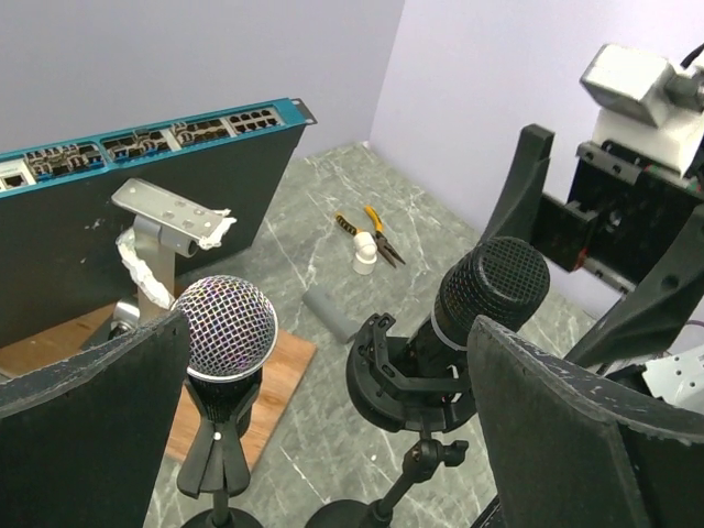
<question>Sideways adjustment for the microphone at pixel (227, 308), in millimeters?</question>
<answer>51 mm left</answer>
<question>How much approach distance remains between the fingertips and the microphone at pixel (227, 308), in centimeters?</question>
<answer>4.4 cm</answer>
